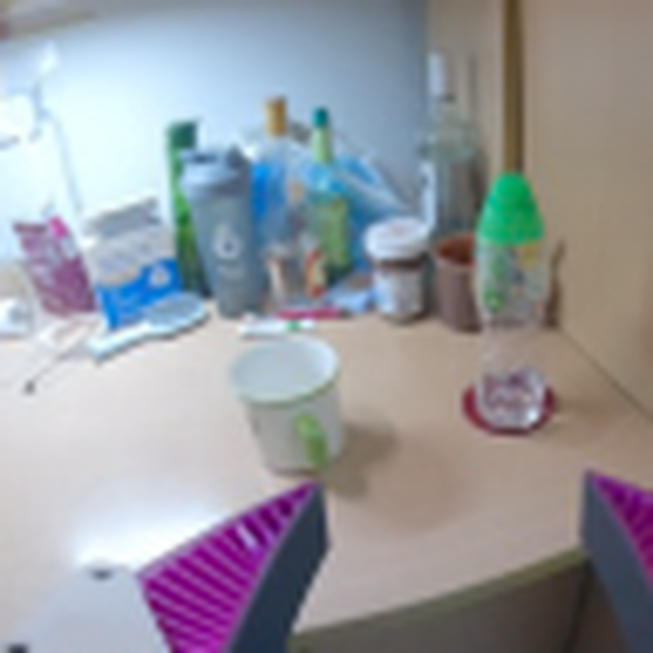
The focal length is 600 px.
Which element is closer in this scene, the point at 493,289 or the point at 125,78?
the point at 493,289

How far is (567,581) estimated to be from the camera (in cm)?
72.7

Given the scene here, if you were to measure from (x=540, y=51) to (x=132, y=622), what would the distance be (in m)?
0.629

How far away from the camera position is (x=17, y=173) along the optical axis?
90.4 centimetres

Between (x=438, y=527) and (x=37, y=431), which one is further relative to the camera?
(x=37, y=431)

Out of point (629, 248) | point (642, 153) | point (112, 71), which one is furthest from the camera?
point (112, 71)

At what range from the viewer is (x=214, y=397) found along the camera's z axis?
0.645 m

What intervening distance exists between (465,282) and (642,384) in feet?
0.744

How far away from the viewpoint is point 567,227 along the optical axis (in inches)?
23.48

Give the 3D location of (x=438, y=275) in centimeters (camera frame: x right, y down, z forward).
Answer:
(12.8, -5.8, 67.5)

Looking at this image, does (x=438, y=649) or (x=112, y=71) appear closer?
(x=438, y=649)

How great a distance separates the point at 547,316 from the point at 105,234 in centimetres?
57.9

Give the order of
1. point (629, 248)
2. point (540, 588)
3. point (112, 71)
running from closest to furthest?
1. point (629, 248)
2. point (540, 588)
3. point (112, 71)

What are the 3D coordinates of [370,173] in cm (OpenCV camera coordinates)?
(5.6, -20.3, 77.4)

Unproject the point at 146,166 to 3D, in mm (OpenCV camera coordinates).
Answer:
(-316, -260, 960)

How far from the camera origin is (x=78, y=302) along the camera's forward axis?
836 millimetres

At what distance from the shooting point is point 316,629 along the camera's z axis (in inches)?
15.42

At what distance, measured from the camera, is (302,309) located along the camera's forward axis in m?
0.776

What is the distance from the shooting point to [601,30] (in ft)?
1.448

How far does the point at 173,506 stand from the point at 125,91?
2.257 ft

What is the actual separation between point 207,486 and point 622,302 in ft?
1.414

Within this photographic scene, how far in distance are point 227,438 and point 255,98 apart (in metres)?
0.605

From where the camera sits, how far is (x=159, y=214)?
784 mm
